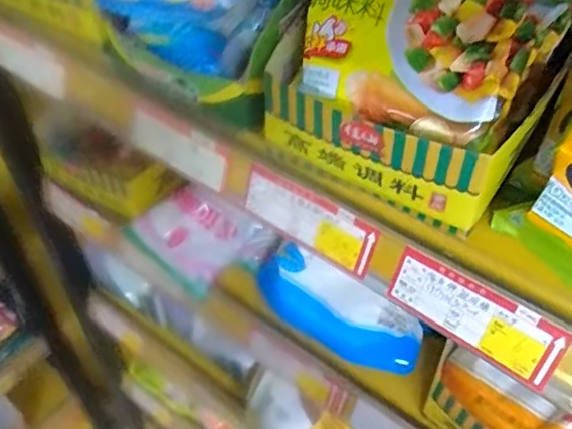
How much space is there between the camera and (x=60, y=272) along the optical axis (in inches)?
46.34

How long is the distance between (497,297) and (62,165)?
0.434 metres

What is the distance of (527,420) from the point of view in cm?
39.7

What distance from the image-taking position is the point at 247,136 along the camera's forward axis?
372 mm

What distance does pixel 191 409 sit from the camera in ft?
2.942

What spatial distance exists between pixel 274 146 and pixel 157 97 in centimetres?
9.5

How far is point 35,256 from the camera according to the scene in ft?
3.720

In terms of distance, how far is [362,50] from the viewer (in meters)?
0.316

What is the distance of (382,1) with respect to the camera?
320mm

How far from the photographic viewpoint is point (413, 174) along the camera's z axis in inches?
12.02

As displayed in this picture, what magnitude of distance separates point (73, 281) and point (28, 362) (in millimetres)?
242

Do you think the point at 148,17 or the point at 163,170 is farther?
the point at 163,170

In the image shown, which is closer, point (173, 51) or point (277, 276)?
point (173, 51)

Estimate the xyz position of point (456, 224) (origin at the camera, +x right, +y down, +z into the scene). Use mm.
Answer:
(92, 5, 317)

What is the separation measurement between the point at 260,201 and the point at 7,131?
2.195 feet

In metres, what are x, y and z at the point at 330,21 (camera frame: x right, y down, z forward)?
(0.024, -0.106, 0.320)

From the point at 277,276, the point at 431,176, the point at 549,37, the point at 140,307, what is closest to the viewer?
the point at 431,176

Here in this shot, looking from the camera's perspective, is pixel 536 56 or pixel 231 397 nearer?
pixel 536 56

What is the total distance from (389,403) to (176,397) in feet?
1.664

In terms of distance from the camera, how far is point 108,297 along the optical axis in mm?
774

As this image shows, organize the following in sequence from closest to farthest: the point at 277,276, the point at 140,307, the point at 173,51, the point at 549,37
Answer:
1. the point at 549,37
2. the point at 173,51
3. the point at 277,276
4. the point at 140,307

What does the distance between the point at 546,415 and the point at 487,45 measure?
0.253 m

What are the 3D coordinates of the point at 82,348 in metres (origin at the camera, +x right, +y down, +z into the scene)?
(-0.450, 0.296, 1.319)
